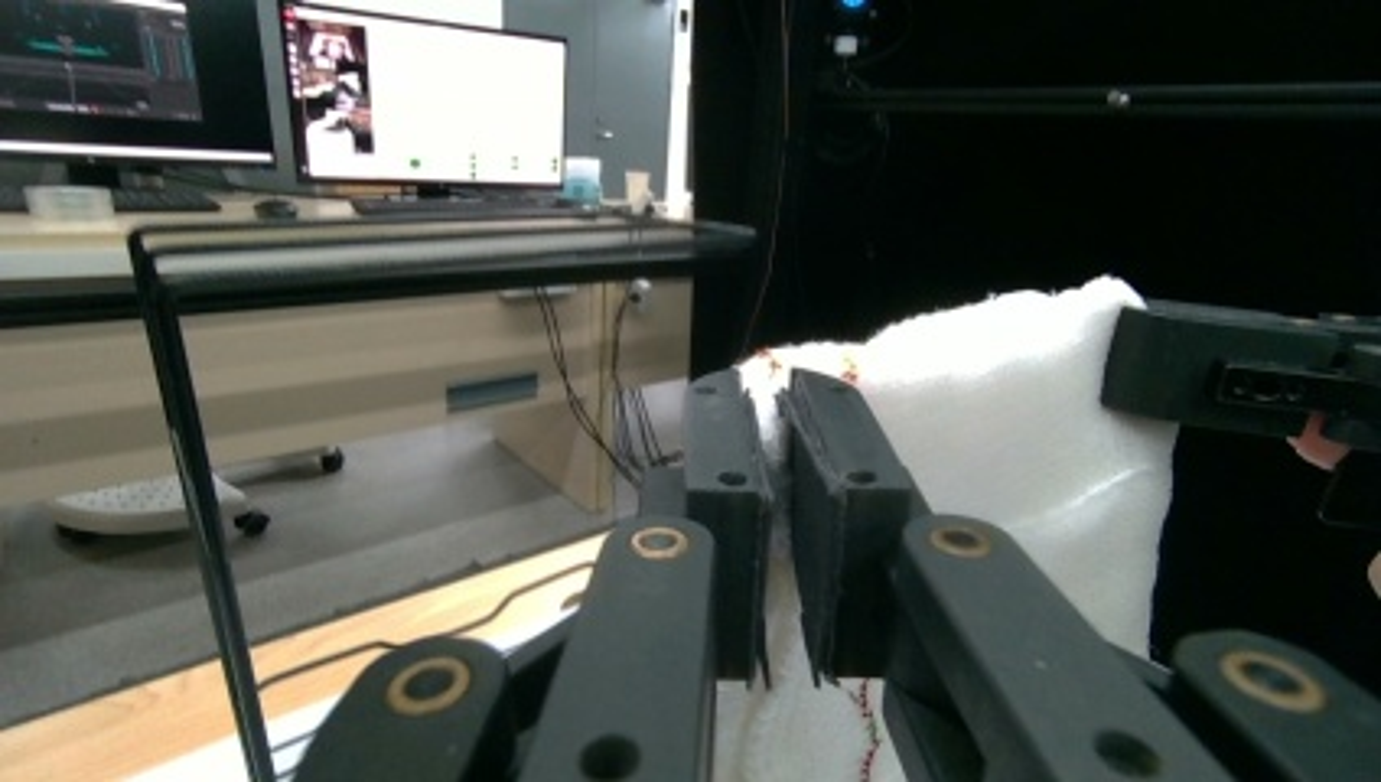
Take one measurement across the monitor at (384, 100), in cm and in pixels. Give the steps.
Actual span ≈ 59.3 cm
Edges: (288, 89), (563, 121)
Apparent span = sqrt((563 - 288)^2 + (121 - 89)^2) = 277 px
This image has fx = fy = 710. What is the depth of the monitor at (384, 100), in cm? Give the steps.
Depth = focal length * actual span / apparent span = 710 * 59.3 / 277 = 152.0 cm
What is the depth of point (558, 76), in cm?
170.5
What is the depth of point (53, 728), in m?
0.38
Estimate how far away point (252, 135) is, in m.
1.45
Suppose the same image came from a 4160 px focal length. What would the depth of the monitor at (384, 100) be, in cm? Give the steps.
Depth = focal length * actual span / apparent span = 4160 * 59.3 / 277 = 890.6 cm
